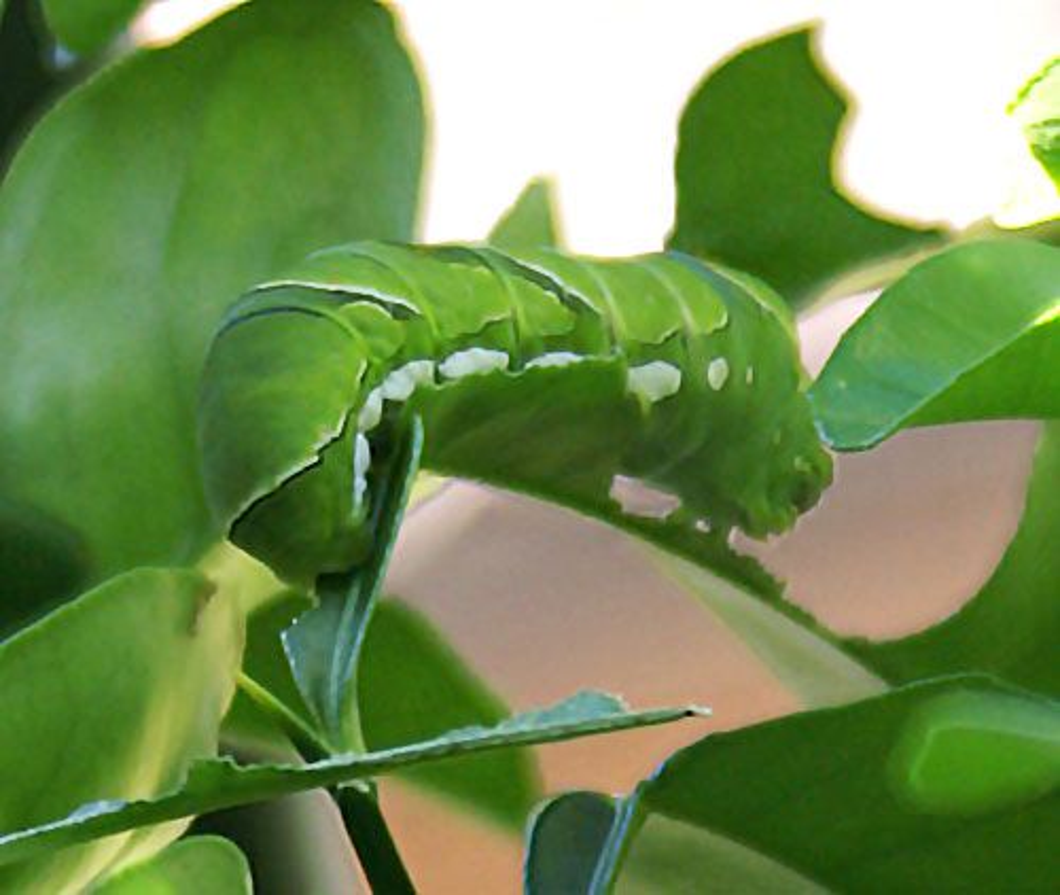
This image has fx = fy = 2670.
depth reading for the leaf stem at x=285, y=720: 6.0 inches
more distant of the green leaf at x=348, y=611 / the small leaf at x=399, y=705: the small leaf
